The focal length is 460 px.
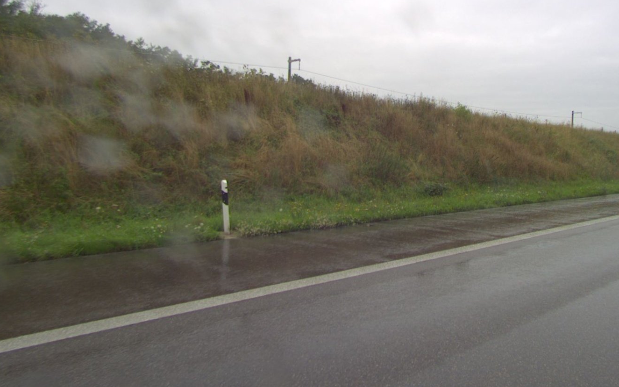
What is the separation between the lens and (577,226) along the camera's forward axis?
10171 mm

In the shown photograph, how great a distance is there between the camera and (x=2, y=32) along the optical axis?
1481cm

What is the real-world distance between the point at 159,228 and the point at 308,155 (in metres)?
8.07

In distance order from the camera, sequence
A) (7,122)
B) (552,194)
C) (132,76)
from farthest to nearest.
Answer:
(552,194)
(132,76)
(7,122)

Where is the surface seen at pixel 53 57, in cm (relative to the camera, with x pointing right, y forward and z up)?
(-811, 1485, 415)

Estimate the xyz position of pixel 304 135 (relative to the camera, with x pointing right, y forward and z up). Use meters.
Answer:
(-0.18, 17.29, 2.09)

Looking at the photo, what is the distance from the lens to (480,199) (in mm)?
15413

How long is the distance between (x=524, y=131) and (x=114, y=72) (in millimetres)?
24095

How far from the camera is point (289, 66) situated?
39938 millimetres

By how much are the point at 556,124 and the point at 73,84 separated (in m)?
35.3

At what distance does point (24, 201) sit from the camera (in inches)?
396

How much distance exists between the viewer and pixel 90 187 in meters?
11.3

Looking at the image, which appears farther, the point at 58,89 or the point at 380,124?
the point at 380,124

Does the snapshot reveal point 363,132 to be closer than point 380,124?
Yes

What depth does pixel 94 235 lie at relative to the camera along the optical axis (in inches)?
320

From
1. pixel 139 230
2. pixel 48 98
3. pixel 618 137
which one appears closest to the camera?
pixel 139 230

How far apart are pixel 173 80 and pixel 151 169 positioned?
18.6ft

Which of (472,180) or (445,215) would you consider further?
(472,180)

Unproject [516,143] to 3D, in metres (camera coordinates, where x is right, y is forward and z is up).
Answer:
(11.33, 24.67, 2.64)

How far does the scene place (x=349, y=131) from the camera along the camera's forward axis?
63.1 ft

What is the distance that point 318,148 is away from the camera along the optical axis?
56.0ft

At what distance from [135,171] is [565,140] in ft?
98.1

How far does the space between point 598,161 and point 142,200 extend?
30341 millimetres
